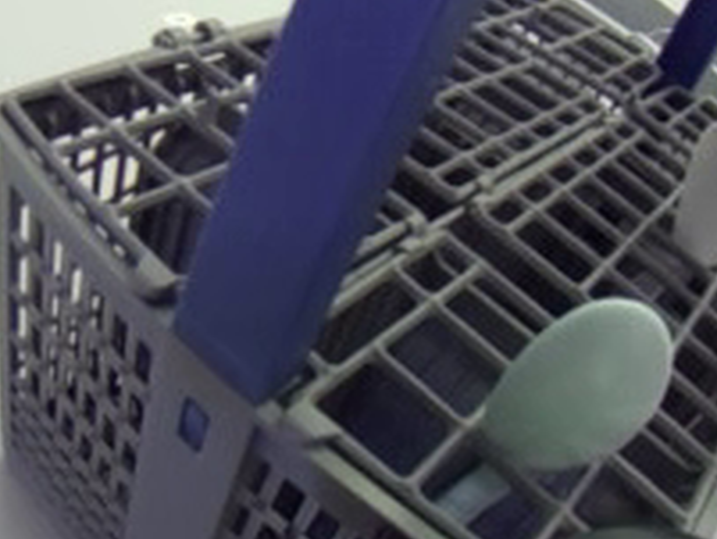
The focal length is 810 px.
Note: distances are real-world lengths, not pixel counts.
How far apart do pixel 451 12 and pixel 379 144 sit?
16 millimetres

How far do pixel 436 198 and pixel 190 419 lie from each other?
2.54 inches

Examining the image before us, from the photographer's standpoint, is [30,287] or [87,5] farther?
[87,5]

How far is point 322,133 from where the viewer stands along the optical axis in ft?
0.281

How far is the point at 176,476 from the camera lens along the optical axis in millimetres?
124

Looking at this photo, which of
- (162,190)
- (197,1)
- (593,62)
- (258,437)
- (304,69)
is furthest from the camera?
(197,1)

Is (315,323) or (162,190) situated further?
(162,190)

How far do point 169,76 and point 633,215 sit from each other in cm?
10.5

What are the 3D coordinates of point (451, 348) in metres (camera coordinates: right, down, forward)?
(0.014, 0.012, 0.124)

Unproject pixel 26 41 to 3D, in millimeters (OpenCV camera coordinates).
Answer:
(-169, -121, 381)

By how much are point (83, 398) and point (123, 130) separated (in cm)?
5.3

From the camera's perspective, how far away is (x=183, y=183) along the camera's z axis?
0.136 metres

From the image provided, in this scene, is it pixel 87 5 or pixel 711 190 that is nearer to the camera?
pixel 711 190

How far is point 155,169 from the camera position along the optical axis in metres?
0.136

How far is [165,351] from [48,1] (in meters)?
0.374

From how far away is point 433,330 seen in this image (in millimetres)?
125

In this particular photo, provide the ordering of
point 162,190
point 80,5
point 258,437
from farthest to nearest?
point 80,5 > point 162,190 > point 258,437

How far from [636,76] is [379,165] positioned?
196mm

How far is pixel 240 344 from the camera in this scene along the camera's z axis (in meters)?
0.103

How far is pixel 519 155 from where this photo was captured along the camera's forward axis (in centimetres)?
16.9

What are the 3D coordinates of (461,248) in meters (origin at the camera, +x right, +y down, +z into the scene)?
(0.018, -0.004, 0.138)

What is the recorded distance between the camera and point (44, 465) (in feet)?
0.610

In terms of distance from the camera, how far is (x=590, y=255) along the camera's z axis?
0.154 meters
